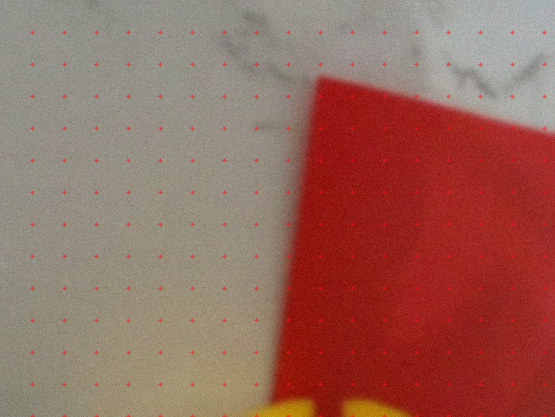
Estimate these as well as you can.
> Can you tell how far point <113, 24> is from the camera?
6.7 cm
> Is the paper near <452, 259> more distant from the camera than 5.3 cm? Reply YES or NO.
YES
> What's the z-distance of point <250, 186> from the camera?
7.9 cm
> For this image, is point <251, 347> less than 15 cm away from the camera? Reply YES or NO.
YES
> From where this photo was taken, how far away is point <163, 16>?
7.0 cm
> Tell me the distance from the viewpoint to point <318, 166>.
8.5 cm
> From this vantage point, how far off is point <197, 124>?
7.4 cm
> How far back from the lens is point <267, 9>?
7.7 cm
